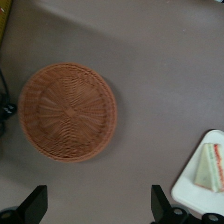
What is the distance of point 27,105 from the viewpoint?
0.568 metres

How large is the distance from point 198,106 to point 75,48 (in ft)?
1.379

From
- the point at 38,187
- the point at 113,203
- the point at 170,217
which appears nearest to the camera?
the point at 170,217

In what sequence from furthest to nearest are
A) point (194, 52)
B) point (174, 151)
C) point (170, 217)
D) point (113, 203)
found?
1. point (113, 203)
2. point (174, 151)
3. point (194, 52)
4. point (170, 217)

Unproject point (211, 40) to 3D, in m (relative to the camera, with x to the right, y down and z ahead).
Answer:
(0.295, -0.212, 0.517)

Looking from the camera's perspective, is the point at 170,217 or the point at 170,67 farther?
the point at 170,67

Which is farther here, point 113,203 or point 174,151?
point 113,203

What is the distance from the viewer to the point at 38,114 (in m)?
0.589

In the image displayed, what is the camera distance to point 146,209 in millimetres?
594

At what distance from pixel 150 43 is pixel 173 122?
0.250m

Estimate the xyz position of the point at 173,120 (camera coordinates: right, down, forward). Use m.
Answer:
(0.192, 0.025, 0.554)

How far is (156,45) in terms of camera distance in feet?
1.768

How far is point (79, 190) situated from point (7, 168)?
10.16 inches

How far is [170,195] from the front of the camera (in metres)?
0.579

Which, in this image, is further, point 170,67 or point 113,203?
point 113,203

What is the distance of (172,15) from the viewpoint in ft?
1.722

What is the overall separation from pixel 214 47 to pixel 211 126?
0.780ft

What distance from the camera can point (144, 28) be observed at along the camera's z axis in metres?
0.539

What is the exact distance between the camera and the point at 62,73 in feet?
1.819

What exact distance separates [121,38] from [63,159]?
0.407 metres

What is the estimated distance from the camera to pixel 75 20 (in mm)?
562

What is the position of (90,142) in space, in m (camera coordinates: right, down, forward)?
(-0.066, 0.094, 0.573)

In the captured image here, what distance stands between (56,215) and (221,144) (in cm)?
60.2
